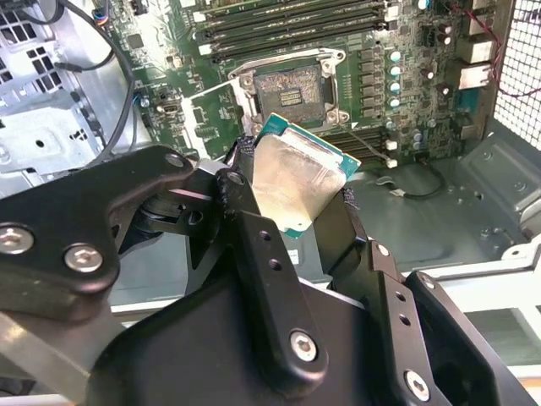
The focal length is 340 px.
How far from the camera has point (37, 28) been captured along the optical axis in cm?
28.5

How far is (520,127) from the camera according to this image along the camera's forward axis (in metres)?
0.244

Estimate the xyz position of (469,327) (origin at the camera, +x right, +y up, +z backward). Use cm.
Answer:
(5.8, -3.6, -9.6)

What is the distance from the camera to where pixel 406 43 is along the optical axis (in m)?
0.277

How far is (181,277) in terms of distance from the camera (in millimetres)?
271

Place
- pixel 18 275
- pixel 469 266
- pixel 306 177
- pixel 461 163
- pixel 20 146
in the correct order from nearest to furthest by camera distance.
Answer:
pixel 18 275, pixel 306 177, pixel 469 266, pixel 20 146, pixel 461 163

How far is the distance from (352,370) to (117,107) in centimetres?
33.3

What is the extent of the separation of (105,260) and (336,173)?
0.338 ft

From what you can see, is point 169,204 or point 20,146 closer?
point 169,204

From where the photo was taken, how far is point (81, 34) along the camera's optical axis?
0.953 feet

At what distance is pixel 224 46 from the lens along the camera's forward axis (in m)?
0.280

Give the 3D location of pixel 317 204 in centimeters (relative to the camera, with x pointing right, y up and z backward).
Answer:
(2.2, -0.1, -15.3)

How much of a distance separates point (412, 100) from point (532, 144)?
0.340 feet

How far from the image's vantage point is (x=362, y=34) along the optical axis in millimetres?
274

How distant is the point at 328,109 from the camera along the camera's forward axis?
310 mm

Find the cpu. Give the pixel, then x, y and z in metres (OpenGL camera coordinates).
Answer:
[296,181], at (0.012, 0.009, -0.146)

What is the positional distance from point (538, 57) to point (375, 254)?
0.671ft

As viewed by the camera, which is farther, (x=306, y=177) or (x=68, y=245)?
(x=306, y=177)
